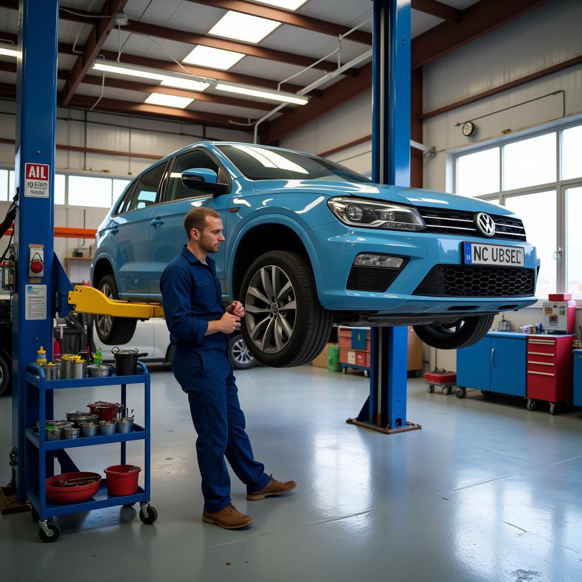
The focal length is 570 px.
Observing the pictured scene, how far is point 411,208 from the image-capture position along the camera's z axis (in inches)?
111

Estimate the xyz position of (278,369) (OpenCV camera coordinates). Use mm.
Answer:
(-214, 1319, 9617)

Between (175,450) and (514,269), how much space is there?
289 cm

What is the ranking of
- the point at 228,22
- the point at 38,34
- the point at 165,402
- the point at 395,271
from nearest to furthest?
the point at 395,271 < the point at 38,34 < the point at 165,402 < the point at 228,22

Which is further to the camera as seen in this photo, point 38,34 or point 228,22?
point 228,22

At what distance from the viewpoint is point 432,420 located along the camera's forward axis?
5.73 metres

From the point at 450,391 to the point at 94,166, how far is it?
8.40 m

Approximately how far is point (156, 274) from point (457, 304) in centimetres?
203

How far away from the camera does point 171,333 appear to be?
9.39ft

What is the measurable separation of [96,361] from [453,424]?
3626 mm

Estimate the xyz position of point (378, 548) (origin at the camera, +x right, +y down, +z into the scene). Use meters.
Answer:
(0.42, 1.23, 2.73)

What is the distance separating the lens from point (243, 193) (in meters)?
3.20

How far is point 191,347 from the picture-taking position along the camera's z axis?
283 centimetres

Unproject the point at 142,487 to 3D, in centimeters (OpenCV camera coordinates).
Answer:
(-93, 123, 359)

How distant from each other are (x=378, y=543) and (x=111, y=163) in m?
10.7

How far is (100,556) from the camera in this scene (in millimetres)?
2664

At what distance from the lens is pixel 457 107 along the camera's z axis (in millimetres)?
8133

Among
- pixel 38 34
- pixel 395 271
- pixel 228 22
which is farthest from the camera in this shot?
pixel 228 22

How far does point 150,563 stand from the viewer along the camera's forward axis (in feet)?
8.46

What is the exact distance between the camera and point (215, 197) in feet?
11.0

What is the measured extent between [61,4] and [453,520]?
776cm

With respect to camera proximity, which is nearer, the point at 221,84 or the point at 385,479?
the point at 385,479

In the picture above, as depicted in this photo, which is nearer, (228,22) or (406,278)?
(406,278)
